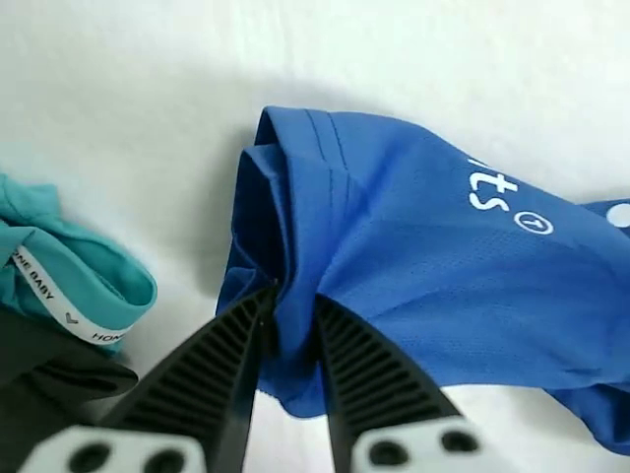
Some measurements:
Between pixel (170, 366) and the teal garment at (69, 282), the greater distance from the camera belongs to the teal garment at (69, 282).
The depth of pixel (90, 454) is 0.07 metres.
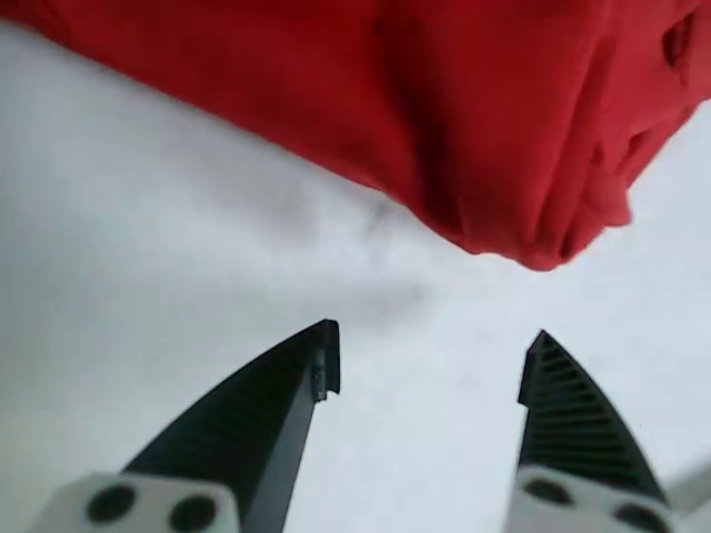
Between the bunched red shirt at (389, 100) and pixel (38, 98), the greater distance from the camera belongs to pixel (38, 98).
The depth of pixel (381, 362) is 0.16 metres.
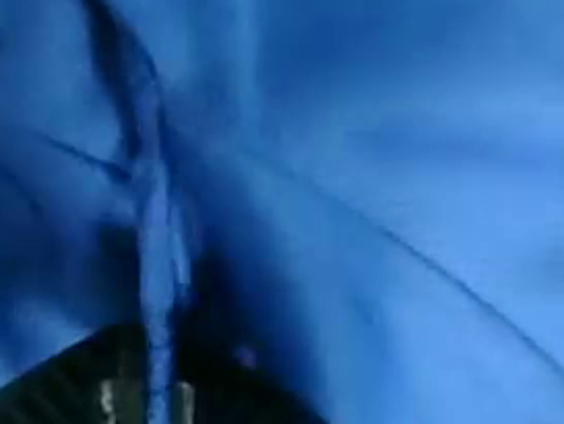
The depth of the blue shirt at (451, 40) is 0.11 metres.
